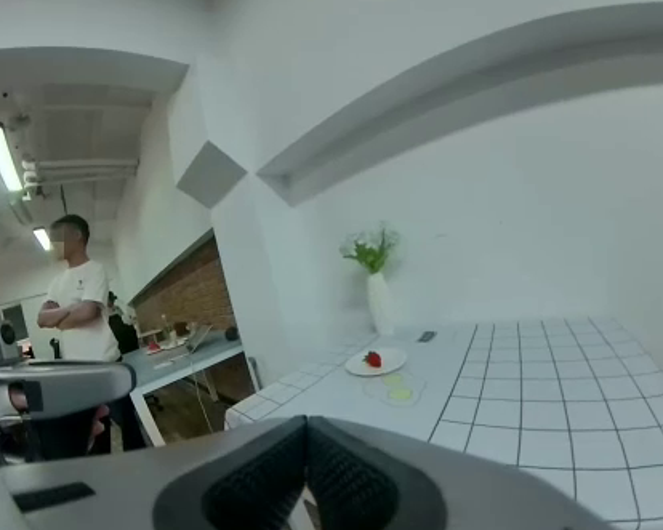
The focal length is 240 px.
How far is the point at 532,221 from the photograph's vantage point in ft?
1.665

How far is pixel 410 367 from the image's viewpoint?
1.559ft

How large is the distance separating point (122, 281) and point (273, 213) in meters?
5.006

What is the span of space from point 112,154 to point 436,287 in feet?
11.481

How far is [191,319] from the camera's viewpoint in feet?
6.270

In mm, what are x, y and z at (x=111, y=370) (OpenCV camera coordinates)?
(-159, 73, 124)

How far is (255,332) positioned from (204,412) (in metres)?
1.278

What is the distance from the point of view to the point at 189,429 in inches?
52.42

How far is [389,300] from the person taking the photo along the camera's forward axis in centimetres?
72.1

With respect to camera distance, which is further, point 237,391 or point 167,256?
point 167,256

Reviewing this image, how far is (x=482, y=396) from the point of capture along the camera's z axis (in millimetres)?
317

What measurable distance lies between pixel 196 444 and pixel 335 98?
2.513 feet

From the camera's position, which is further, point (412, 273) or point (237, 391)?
point (237, 391)

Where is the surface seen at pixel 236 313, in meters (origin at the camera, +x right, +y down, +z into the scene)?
(-0.436, 0.216, 1.038)

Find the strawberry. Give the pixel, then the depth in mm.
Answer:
(370,359), 513 mm

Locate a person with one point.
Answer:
[82,308]

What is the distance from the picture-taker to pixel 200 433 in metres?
1.287

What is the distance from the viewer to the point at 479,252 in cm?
59.6

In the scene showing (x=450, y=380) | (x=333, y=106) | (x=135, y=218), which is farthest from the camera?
(x=135, y=218)
